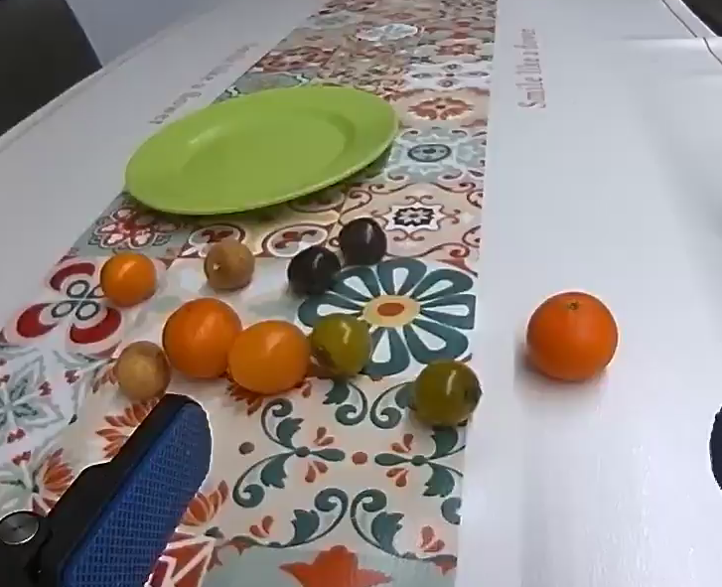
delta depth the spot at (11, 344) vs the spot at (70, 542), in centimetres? by 26.6 centimeters
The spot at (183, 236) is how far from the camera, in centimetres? Depth: 40.6 centimeters.
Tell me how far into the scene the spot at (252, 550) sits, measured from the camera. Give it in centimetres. Depth: 21.9 centimeters.
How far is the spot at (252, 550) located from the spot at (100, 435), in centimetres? It comes to 10.3 centimeters.
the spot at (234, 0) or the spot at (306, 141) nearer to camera The spot at (306, 141) is nearer the lens.
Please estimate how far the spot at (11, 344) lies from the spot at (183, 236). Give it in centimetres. Best guess: 14.0 centimeters.
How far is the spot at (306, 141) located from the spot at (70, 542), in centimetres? Somewhere around 44.4 centimeters.
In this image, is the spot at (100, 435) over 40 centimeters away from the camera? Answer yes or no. no
